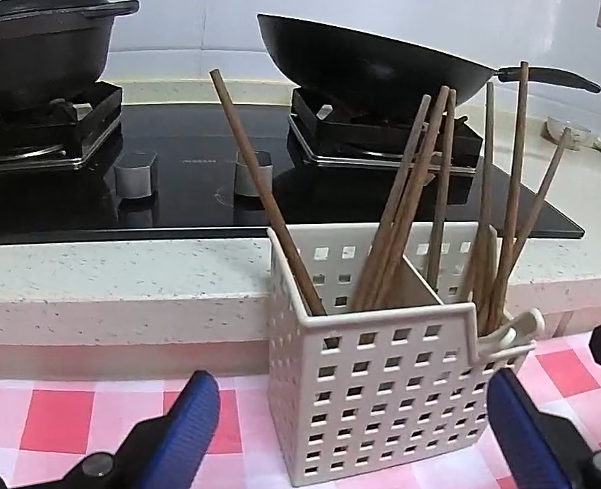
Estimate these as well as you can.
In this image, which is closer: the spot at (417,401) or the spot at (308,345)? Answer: The spot at (308,345).
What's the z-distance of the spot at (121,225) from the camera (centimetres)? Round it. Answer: 32 centimeters.
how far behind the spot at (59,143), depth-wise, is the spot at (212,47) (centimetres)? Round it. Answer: 32 centimeters.
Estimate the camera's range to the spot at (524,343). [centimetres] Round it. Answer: 23 centimeters.
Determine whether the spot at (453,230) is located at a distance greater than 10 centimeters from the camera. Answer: Yes.
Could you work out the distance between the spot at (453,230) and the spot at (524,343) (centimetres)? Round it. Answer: 9 centimeters.
